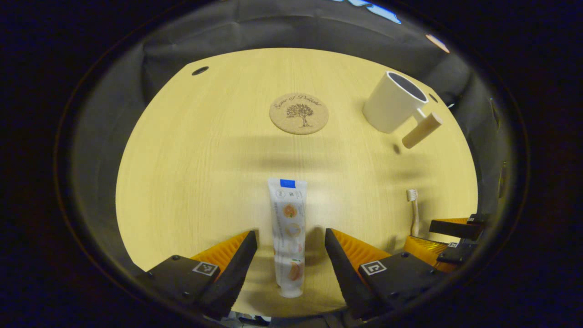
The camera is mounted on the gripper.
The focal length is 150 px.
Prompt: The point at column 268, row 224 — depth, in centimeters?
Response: 15.4 centimeters

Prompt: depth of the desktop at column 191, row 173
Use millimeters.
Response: 164 millimeters

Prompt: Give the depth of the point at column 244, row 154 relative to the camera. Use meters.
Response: 0.178 meters

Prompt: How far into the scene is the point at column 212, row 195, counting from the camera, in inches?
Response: 6.2 inches

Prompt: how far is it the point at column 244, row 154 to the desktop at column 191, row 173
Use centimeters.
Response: 8.2 centimeters

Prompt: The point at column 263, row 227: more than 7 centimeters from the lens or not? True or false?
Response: true

